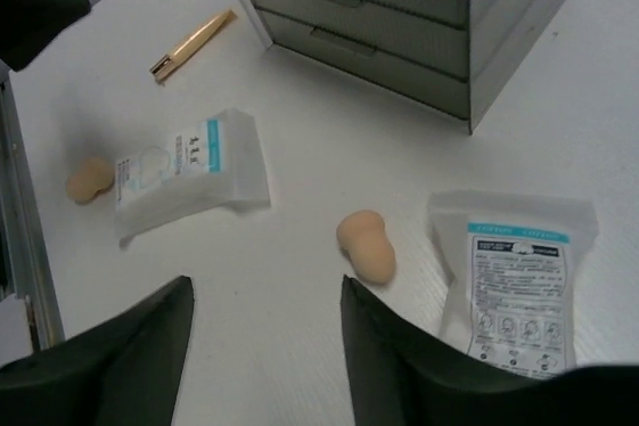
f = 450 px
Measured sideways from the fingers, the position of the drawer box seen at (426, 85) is 12 centimetres to the right.
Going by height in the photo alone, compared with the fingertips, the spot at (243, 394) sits lower.
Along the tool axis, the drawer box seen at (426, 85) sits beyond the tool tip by 24 centimetres.
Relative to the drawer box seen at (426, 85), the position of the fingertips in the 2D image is lower.
